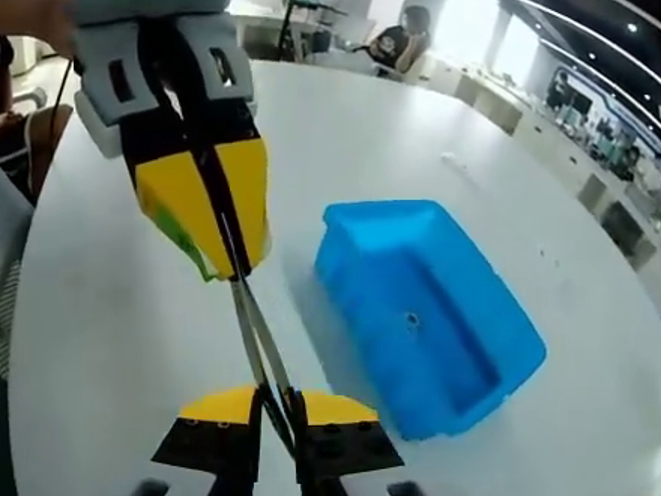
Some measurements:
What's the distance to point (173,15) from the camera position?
105 mm
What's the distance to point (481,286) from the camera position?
239 mm
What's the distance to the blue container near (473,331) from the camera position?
242 mm
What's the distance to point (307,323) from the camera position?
210 mm
